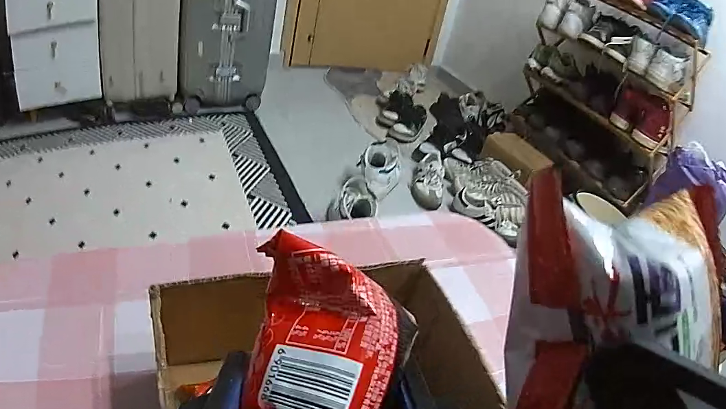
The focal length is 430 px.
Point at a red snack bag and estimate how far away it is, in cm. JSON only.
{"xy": [334, 339], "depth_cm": 11.0}
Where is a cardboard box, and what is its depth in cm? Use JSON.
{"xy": [204, 320], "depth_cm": 35.7}
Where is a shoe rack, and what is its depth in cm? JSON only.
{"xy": [620, 69], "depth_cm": 143.4}
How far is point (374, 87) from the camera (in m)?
2.49
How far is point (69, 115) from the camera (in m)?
1.77
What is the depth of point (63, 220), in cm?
135.4
